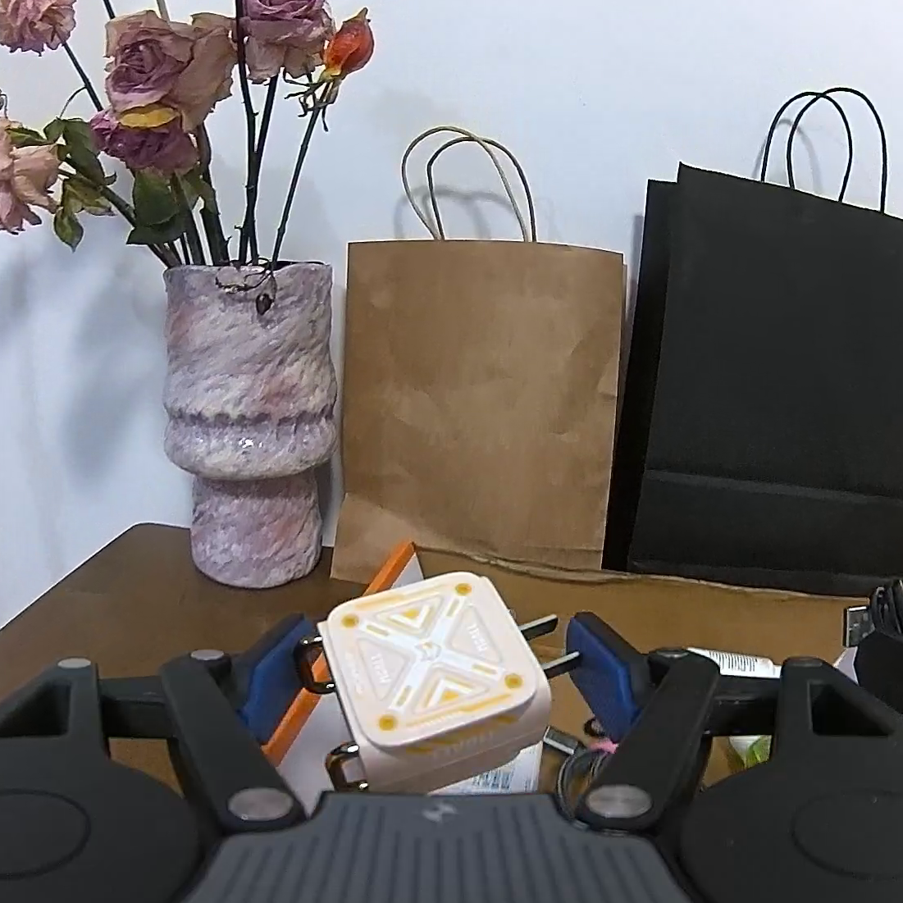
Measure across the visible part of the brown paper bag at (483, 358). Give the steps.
True size ≈ 20.5 cm
Edges: (344, 351), (618, 365)
Apparent size = sqrt((618 - 344)^2 + (365 - 351)^2) = 274 px
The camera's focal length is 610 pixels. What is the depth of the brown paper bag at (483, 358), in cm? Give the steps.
Distance = focal length * true size / apparent size = 610 * 20.5 / 274 = 45.6 cm
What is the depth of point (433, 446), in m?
0.45
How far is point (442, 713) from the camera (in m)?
0.11
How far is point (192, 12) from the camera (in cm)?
41.3
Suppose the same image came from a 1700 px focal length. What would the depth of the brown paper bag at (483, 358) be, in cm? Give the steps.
Distance = focal length * true size / apparent size = 1700 * 20.5 / 274 = 127.2 cm
